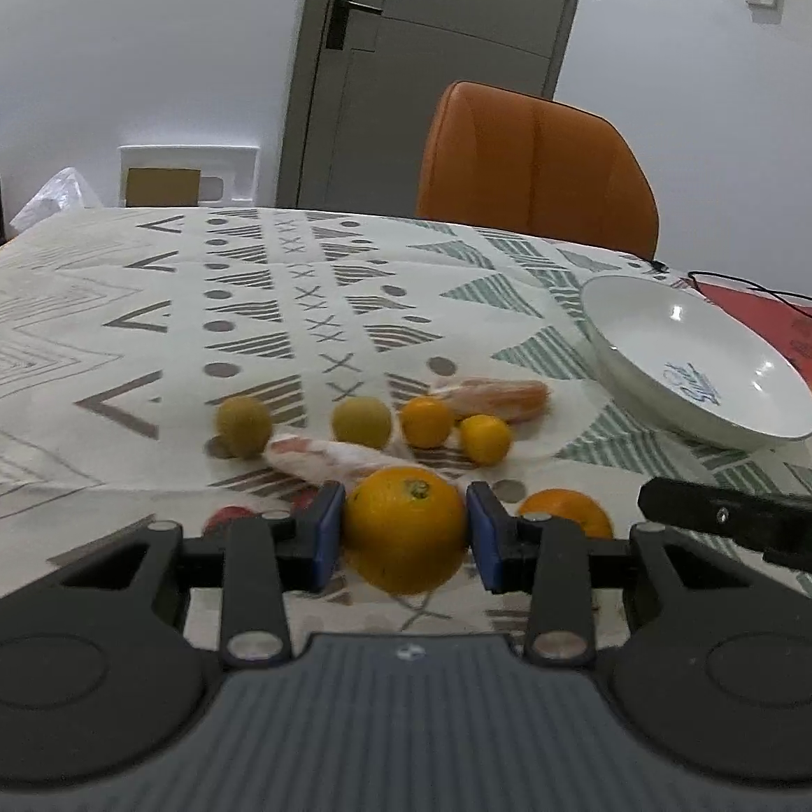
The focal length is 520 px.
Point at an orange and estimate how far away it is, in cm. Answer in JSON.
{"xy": [403, 520], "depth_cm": 12.4}
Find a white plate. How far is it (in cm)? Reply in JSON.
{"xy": [671, 355], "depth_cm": 38.2}
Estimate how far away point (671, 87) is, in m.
1.096
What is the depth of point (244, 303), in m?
0.326
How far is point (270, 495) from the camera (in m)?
0.207
